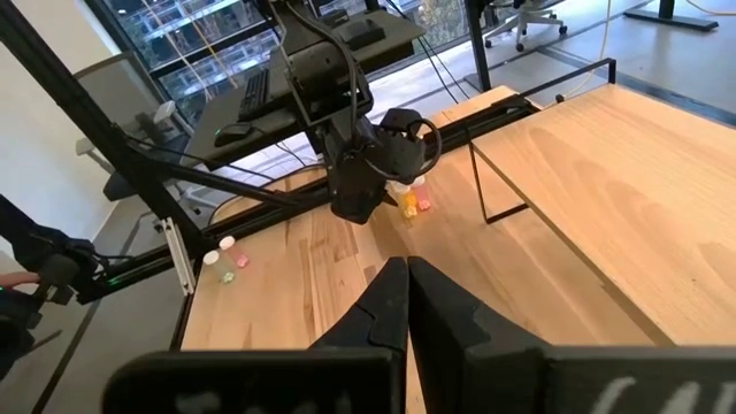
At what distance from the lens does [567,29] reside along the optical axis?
3.034m

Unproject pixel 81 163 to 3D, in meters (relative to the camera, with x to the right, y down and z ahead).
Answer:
(-2.259, -0.330, 2.834)

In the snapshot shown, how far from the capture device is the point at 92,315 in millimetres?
2250

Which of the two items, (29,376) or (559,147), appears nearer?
(559,147)

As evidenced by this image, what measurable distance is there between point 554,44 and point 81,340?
149.35 inches

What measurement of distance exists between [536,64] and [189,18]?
9.479ft

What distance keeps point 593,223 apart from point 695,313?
0.098 metres

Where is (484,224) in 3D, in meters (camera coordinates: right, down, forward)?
(0.166, 0.027, 0.567)

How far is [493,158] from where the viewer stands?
0.439 metres

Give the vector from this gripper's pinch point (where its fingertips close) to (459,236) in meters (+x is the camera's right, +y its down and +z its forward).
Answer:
(0.116, 0.026, 0.456)

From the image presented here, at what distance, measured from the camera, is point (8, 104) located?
243.0 cm

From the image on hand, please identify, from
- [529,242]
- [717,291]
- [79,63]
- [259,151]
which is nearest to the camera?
[717,291]

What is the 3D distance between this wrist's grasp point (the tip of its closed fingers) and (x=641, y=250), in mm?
263

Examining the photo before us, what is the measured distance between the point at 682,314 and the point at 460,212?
376mm

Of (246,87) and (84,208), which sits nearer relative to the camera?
(246,87)

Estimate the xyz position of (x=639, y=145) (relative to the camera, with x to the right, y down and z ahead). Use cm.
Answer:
(26.5, -6.2, 37.1)

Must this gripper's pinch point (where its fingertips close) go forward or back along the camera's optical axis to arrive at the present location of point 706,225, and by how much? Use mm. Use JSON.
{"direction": "forward", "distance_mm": 173}

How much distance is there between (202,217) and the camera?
2.952 feet

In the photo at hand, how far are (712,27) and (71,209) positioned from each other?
14.823 feet

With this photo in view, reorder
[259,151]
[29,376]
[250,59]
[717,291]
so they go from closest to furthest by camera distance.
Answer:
[717,291] → [259,151] → [29,376] → [250,59]

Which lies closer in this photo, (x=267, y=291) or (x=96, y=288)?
(x=267, y=291)

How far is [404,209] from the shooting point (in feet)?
2.125

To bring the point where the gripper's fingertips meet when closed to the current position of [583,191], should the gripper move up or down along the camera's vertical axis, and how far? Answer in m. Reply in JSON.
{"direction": "up", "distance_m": 0.033}

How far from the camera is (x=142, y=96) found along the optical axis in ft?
7.709

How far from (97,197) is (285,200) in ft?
9.822

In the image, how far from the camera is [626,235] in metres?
0.299

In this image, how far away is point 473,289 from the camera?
487 millimetres
